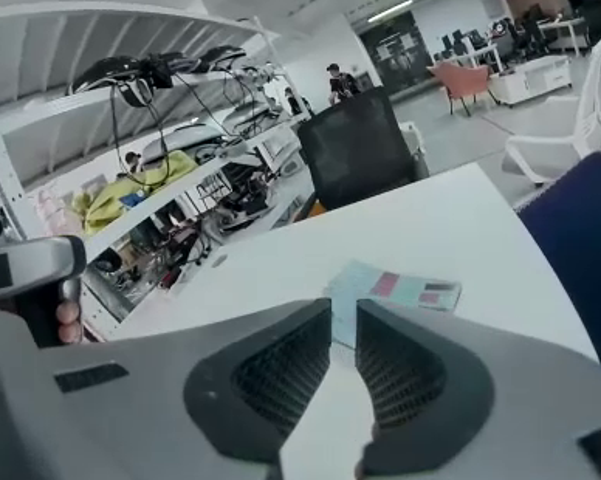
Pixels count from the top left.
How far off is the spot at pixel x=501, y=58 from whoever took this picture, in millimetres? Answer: 2570 mm
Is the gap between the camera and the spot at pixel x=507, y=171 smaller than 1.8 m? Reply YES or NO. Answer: YES
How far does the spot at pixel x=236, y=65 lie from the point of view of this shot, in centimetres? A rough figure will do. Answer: 121 cm
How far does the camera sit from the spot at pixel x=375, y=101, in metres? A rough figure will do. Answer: 0.83 m
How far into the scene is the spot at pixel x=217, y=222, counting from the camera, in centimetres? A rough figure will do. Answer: 138 cm
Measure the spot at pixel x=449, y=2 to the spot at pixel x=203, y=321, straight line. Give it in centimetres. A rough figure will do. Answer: 625 cm
